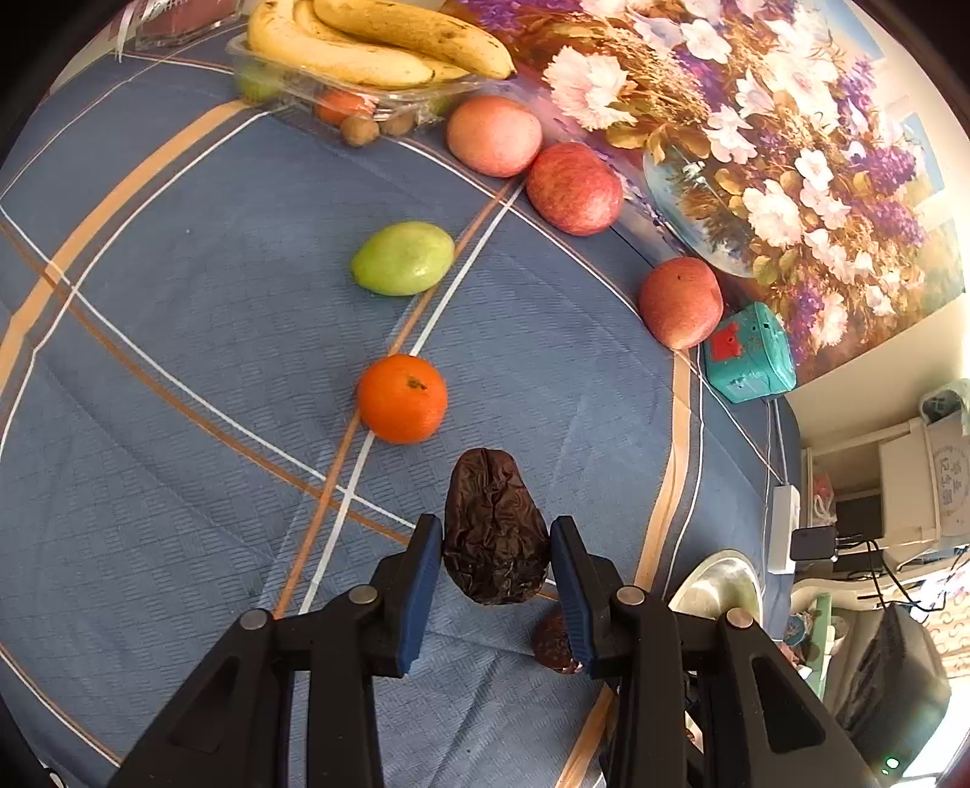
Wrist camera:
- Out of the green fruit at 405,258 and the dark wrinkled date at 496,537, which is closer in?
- The dark wrinkled date
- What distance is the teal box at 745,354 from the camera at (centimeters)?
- 29.5cm
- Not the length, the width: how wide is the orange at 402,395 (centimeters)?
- 3.9cm
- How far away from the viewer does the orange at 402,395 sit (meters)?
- 0.149m
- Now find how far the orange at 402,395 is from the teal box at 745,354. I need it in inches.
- 12.7in
